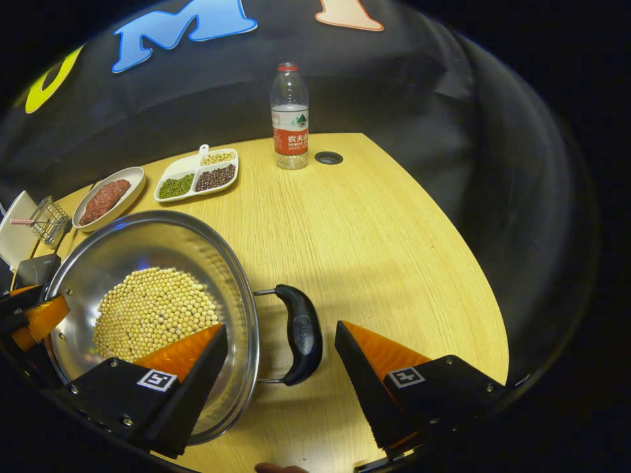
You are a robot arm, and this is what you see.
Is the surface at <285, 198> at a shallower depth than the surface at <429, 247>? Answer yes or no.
no
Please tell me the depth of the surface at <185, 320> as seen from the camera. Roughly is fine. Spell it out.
sixteen centimetres
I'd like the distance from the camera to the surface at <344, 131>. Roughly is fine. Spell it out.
forty-eight centimetres
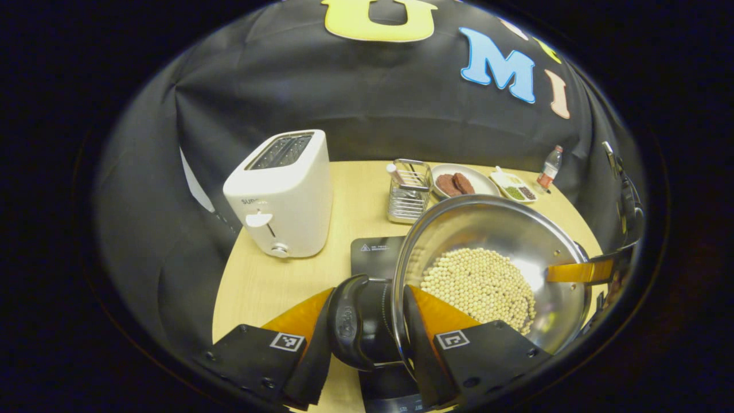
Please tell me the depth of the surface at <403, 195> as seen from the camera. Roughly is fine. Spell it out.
thirty-six centimetres
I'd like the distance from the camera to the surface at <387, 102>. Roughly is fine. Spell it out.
forty-three centimetres
